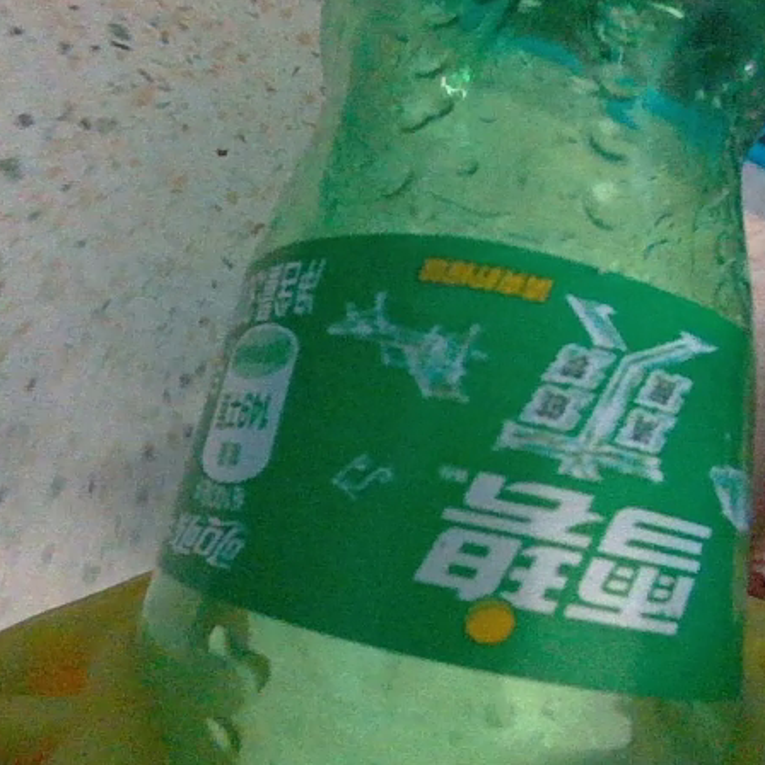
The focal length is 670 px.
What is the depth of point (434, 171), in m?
0.066
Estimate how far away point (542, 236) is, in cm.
6.3
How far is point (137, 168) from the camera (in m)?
0.132
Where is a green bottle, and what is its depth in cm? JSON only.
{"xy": [453, 557], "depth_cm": 5.6}
